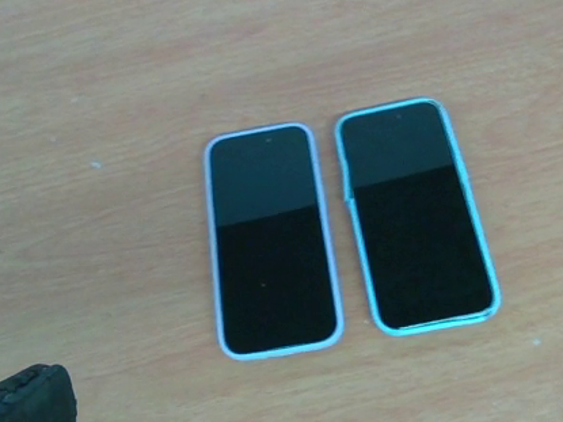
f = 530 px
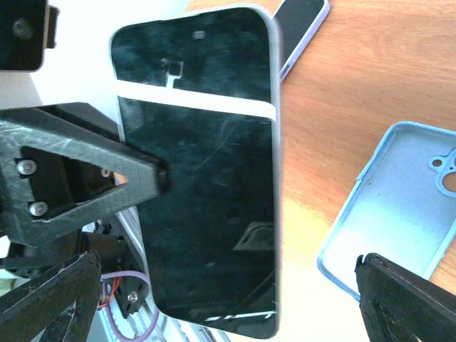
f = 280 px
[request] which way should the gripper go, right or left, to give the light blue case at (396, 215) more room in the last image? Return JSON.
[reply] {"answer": "left"}
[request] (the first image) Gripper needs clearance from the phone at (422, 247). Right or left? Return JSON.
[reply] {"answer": "left"}
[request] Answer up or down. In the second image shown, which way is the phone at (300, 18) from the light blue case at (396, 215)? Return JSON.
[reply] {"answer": "up"}
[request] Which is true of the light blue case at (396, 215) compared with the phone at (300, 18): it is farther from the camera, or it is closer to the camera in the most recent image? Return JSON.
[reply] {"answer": "closer"}
